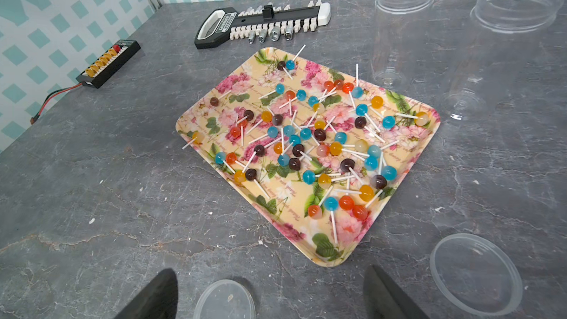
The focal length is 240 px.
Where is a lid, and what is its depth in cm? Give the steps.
Position in the image: (475, 274)
Endpoints: (453, 303), (499, 248)
Apparent size = √((499 - 453)² + (303 - 248)²) = 72 px
True size ≈ 5.8 cm
Depth = focal length · true size / apparent size = 240 · 5.8 / 72 = 19.3 cm
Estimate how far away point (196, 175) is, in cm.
32.0
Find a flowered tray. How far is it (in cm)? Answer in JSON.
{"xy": [255, 77], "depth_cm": 40.0}
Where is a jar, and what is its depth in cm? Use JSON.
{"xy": [513, 13], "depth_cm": 19.1}
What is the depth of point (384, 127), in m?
0.283
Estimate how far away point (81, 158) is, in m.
0.398
